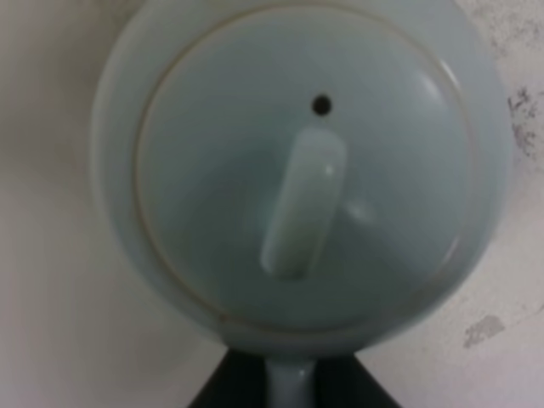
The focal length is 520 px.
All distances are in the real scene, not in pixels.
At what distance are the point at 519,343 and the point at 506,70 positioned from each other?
80mm

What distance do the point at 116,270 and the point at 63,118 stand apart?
48 mm

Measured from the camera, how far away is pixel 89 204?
156 millimetres

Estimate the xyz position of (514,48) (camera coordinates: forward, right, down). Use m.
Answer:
(0.135, 0.063, -0.040)

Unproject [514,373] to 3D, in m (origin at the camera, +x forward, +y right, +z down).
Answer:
(0.157, 0.074, 0.052)

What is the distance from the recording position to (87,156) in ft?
0.493

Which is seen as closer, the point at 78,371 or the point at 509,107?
the point at 509,107

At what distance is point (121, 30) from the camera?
141 mm

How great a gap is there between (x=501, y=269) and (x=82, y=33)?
0.444ft

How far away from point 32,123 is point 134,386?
89 mm

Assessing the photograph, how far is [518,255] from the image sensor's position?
0.148 metres

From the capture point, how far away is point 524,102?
138mm

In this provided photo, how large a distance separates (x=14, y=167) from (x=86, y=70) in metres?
0.038

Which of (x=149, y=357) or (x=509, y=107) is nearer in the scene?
(x=509, y=107)

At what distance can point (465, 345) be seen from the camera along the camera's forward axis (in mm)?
157

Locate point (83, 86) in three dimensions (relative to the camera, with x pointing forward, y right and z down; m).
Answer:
(0.147, -0.053, -0.033)

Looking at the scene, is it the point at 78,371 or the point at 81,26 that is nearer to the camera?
the point at 81,26

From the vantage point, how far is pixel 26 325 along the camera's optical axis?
0.169 metres

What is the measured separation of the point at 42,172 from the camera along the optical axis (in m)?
0.155

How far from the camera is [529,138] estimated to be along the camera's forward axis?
0.140 metres

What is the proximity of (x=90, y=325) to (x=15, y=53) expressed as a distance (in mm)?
85
